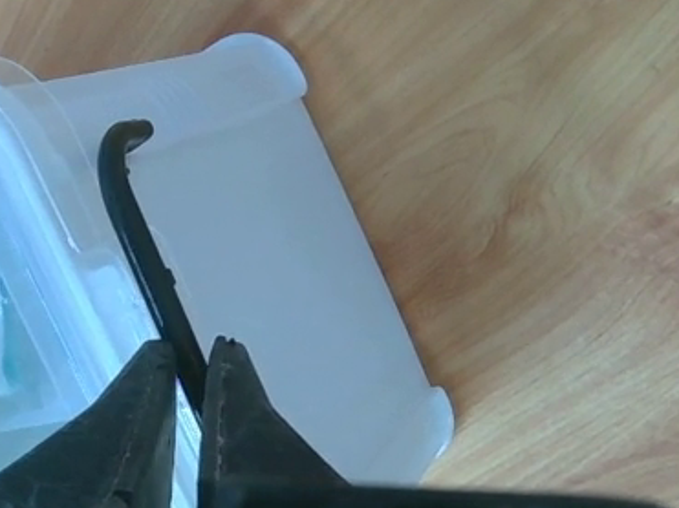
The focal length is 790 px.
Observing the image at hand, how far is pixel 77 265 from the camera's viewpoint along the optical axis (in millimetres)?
149

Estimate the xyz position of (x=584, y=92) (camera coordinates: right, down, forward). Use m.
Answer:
(0.063, -0.042, 0.217)

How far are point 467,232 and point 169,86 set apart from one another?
0.331 feet

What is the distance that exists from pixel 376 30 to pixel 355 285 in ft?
0.254

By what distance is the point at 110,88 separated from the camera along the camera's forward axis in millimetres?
179

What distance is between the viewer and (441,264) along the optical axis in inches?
9.98

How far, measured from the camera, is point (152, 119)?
7.34 inches

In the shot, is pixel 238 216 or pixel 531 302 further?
pixel 531 302

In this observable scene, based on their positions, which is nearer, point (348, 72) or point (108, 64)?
point (348, 72)

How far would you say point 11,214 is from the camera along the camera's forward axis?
0.150 metres

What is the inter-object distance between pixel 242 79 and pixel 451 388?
0.122 metres

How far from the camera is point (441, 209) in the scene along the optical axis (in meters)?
0.247

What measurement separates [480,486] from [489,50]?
145 mm

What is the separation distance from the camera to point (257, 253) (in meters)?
0.210

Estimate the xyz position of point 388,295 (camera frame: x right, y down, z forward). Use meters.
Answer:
(0.015, 0.014, 0.265)

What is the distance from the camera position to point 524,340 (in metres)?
0.249

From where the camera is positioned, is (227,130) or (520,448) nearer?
(227,130)

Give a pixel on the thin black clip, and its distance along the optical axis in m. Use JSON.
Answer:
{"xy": [141, 234], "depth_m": 0.151}
